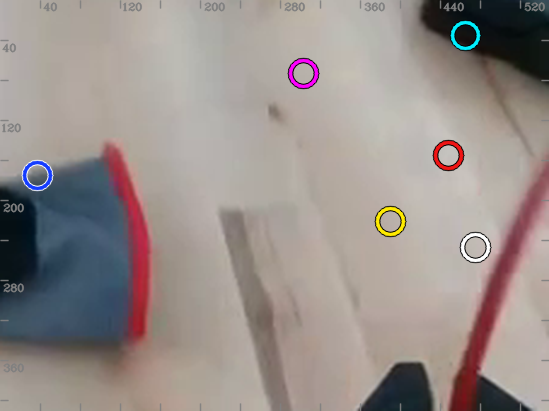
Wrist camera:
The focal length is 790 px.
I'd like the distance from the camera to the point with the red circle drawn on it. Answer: 38.1cm
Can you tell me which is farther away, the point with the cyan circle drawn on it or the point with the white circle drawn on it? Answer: The point with the cyan circle drawn on it
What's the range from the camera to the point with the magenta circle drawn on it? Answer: 39.2cm
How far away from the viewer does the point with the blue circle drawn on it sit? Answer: 28.9cm
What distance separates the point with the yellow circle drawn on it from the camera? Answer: 34.1cm
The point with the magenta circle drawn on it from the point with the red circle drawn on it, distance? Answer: 8.2cm
